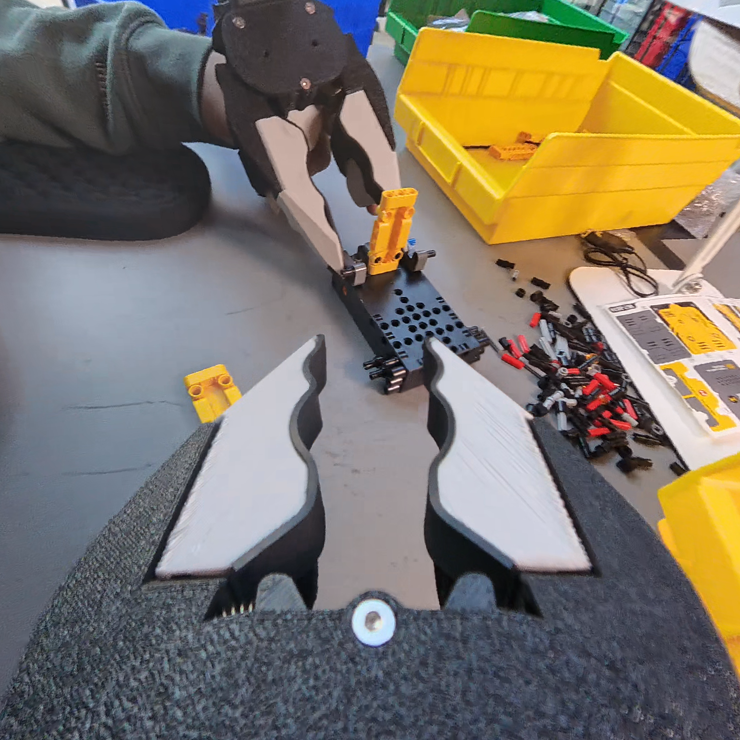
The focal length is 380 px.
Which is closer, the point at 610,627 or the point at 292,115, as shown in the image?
the point at 610,627

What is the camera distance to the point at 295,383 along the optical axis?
10.8 cm

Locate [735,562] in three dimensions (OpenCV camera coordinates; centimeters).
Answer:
(15.3, 8.1, 15.2)

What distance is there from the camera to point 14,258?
25.5cm

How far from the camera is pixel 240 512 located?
2.79 inches

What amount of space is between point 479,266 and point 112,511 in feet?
1.016

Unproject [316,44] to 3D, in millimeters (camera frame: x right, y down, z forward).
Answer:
(-31, -195, 235)

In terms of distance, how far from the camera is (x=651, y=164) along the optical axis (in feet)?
1.098

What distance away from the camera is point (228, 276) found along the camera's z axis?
27.7cm

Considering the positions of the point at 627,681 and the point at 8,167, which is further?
the point at 8,167

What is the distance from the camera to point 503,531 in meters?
0.067

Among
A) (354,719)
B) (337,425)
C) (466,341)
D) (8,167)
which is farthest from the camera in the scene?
(8,167)

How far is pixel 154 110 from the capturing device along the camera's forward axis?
281mm

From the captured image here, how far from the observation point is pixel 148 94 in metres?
0.273

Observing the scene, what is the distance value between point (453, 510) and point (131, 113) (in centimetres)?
34.8

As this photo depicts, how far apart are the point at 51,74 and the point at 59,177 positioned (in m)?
0.062

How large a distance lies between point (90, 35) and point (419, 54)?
0.283m

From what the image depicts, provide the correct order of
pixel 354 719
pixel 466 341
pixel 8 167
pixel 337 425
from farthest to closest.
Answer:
pixel 8 167
pixel 466 341
pixel 337 425
pixel 354 719

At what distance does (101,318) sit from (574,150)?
351 millimetres

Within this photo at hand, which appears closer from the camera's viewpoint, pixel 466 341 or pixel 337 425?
pixel 337 425

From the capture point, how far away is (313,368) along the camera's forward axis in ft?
0.389

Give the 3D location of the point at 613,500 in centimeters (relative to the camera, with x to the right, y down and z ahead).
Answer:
(4.8, 2.6, 7.2)

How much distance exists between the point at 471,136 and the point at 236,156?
28.1cm
